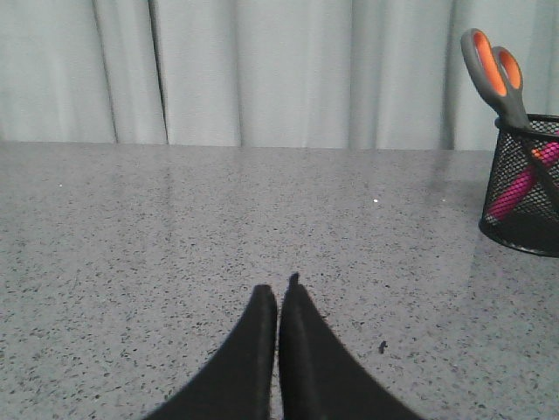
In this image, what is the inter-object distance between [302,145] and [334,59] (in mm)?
129

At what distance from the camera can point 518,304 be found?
0.28 m

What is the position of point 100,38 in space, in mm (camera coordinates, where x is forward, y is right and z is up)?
(574, -238, 204)

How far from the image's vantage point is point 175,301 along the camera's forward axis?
277 mm

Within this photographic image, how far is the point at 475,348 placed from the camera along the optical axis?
0.790 ft

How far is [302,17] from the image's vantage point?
1.887ft

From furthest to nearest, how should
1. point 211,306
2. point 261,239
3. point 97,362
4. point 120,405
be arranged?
point 261,239
point 211,306
point 97,362
point 120,405

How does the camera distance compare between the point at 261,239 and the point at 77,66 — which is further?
the point at 77,66

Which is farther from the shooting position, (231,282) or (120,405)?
(231,282)

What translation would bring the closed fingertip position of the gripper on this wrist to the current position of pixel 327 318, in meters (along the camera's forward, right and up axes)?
(0.147, 0.029, -0.043)

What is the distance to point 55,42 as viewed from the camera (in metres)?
0.56

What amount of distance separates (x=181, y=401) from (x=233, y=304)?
0.702ft

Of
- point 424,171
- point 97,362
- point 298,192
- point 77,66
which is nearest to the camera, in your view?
point 97,362

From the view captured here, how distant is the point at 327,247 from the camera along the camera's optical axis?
1.136 ft

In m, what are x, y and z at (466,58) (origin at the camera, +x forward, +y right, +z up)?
(0.355, 0.153, 0.110)

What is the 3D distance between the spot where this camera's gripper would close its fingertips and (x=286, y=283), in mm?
182

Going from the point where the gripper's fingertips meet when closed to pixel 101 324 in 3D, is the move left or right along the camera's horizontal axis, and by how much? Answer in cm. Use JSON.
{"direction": "left", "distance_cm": 10.5}

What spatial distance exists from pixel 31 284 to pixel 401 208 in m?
0.32

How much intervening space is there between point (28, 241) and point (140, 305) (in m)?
0.14

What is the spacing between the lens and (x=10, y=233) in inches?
14.37

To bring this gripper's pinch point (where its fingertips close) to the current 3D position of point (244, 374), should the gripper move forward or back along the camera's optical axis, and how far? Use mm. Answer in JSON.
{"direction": "back", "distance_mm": 44}

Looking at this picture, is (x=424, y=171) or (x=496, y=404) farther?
(x=424, y=171)

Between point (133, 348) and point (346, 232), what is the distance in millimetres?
199

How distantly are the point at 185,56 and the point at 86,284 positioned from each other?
1.212 feet

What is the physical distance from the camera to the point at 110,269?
0.31 m

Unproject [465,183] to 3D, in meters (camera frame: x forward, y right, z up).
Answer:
(0.499, 0.214, 0.011)

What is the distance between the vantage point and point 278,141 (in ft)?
2.11
